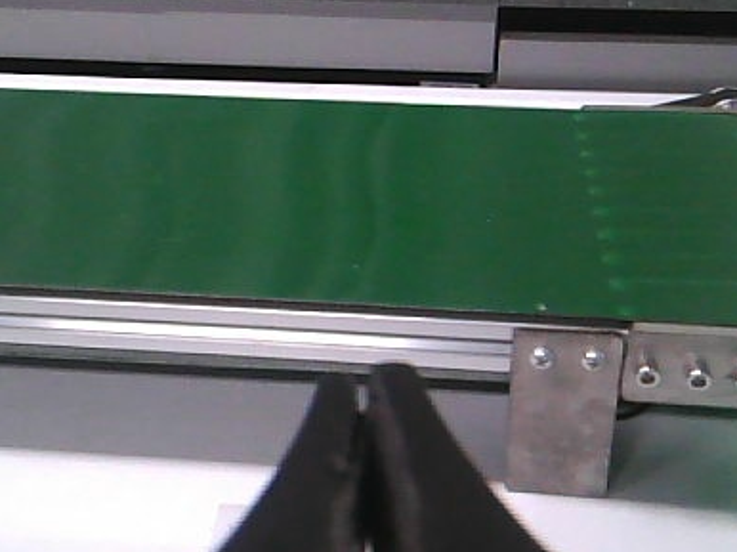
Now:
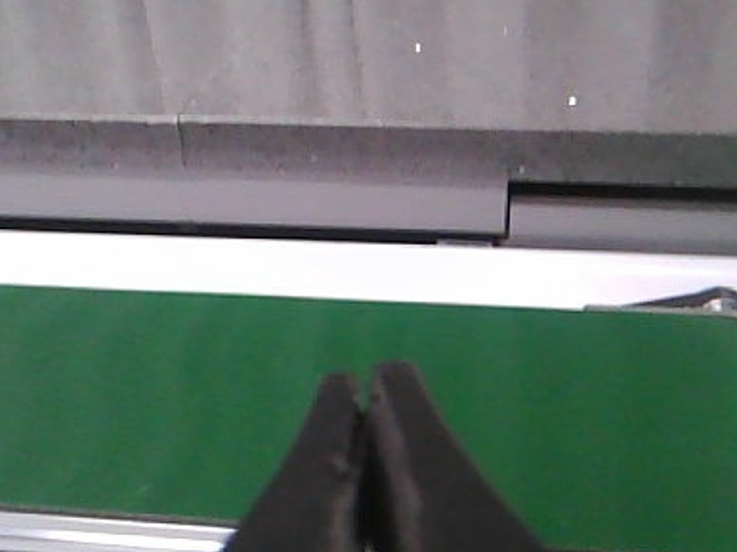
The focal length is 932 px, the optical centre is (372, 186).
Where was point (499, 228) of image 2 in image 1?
[486, 67]
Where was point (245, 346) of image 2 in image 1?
[207, 142]
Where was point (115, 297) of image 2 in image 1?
[64, 98]
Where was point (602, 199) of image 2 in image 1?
[598, 29]
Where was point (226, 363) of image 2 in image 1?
[185, 157]
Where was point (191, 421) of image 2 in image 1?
[145, 208]
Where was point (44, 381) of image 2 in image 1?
out of view
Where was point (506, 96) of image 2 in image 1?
out of view
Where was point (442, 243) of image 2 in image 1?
[425, 84]
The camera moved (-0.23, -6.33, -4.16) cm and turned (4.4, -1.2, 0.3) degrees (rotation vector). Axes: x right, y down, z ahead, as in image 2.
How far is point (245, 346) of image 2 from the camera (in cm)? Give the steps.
Match in image 1: (207, 142)
Lens distortion: small
Corrected for the turn = (207, 142) rotated by (-4.4, 1.2, -0.3) degrees = (227, 214)
Disparity in y = 214 - 346 = -132 px
Pixels from centre = 214 - 186 = 28 px
Depth = (focal length * move down - pixels from centre * move ahead) / disparity = (932 * (-6.33) - 28 * (-4.16)) / (-132) = (-5899.56 - (-116.48)) / (-132) = -5783.08 / (-132) = 43.8 cm
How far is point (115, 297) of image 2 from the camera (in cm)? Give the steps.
Match in image 1: (64, 98)
Lens distortion: small
Corrected for the turn = (64, 98) rotated by (-4.4, 1.2, -0.3) degrees = (86, 172)
Disparity in y = 172 - 297 = -125 px
Pixels from centre = 172 - 186 = -14 px
Depth = (focal length * move down - pixels from centre * move ahead) / disparity = (932 * (-6.33) - (-14) * (-4.16)) / (-125) = (-5899.56 - 58.24) / (-125) = -5957.8 / (-125) = 47.7 cm
